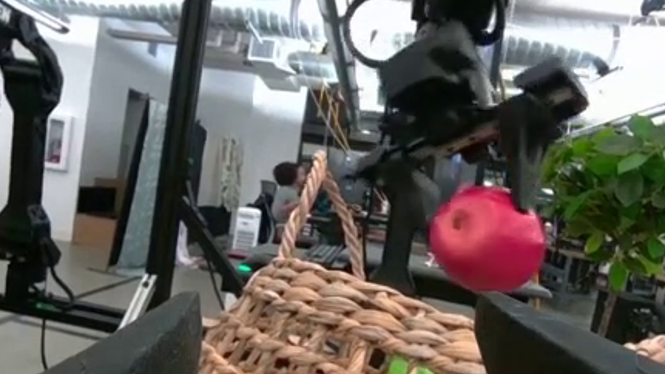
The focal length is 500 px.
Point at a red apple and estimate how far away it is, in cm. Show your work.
Position in the image: (485, 237)
Edge pixels: (444, 205), (532, 278)
Size in pixels = √((532 − 444)² + (278 − 205)²) = 114 px
Physical size ≈ 8.0 cm
Depth = focal length × physical size ÷ size in pixels = 500 × 8.0 ÷ 114 = 35.1 cm
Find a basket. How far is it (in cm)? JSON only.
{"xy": [327, 339], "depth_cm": 23.2}
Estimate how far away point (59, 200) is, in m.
5.503
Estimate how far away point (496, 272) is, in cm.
35.1
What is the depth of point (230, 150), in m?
5.670
